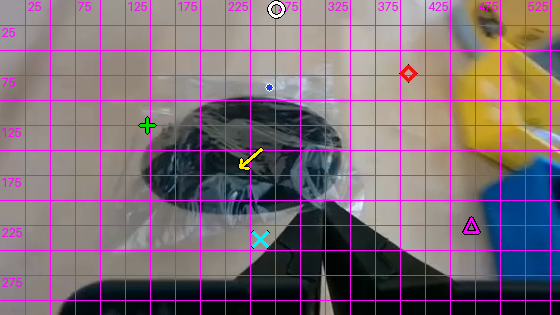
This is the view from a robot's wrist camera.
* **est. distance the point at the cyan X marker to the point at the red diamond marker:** 23 centimetres
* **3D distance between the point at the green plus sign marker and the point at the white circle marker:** 15 centimetres
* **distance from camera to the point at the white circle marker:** 25 centimetres
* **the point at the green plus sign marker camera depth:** 17 centimetres
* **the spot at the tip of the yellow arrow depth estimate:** 15 centimetres
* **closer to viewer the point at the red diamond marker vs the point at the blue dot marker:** The point at the blue dot marker
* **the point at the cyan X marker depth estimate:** 18 centimetres
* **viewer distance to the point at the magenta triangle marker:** 28 centimetres
